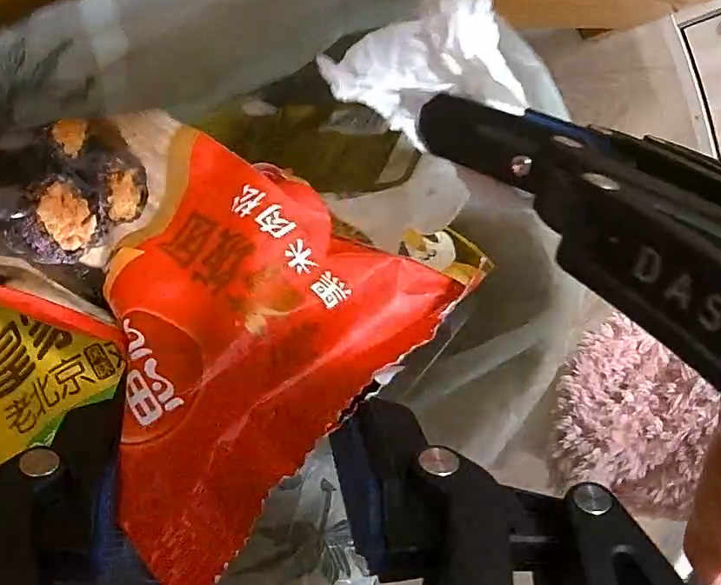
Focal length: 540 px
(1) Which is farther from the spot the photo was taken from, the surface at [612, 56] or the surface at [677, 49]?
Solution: the surface at [677, 49]
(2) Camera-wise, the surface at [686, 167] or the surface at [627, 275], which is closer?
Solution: the surface at [627, 275]
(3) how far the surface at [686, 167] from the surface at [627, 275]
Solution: 0.075 metres
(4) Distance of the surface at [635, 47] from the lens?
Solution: 0.820 metres
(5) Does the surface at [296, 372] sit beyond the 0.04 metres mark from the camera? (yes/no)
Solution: yes
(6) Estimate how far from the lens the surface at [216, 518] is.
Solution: 0.083 metres
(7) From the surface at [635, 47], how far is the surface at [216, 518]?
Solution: 1.029 metres
